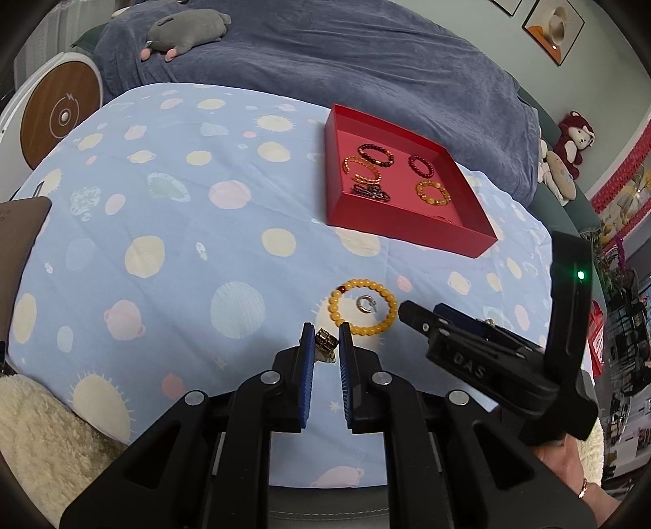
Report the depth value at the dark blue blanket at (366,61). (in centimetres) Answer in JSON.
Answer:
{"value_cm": 88.5}
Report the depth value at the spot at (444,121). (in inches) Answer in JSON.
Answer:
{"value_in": 34.3}
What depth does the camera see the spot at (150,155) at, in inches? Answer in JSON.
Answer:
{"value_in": 9.7}
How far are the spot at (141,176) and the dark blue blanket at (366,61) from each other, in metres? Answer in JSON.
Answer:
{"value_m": 1.156}
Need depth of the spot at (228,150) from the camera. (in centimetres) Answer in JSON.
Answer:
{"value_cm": 29.0}
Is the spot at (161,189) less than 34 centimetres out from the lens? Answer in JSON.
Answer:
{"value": true}
